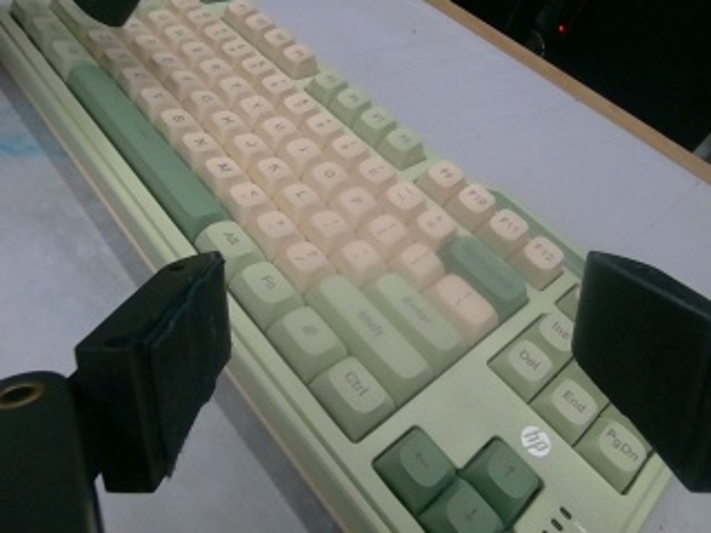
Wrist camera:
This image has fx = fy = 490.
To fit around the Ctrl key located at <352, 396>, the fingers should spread 0.021 m.
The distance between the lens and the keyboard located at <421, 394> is 0.159 m.
